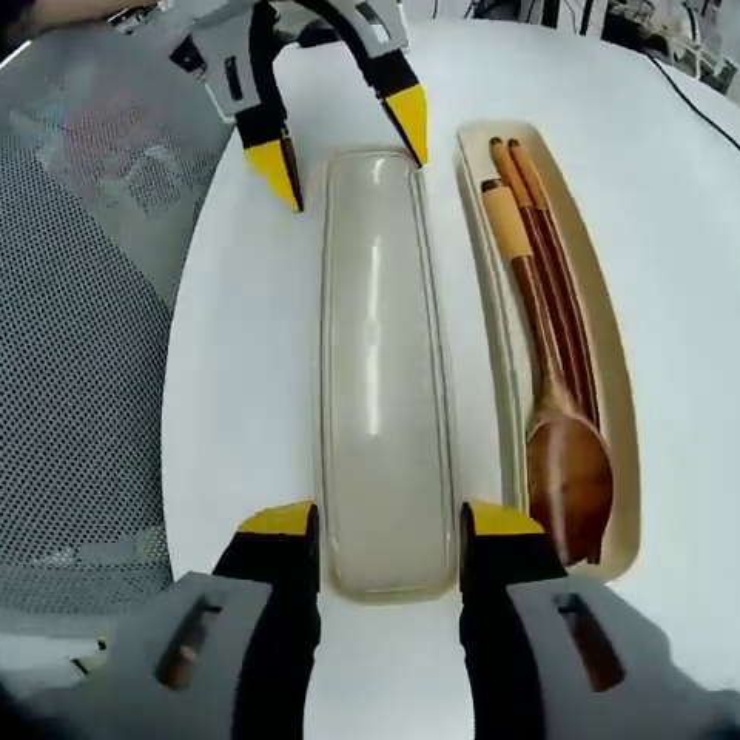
Before I pick it up, is the lid wider than 10 cm? Answer: no
Estimate how far from the lens the wooden spoon @ [569, 466] is. Use centimetres. Answer: 10.4 cm
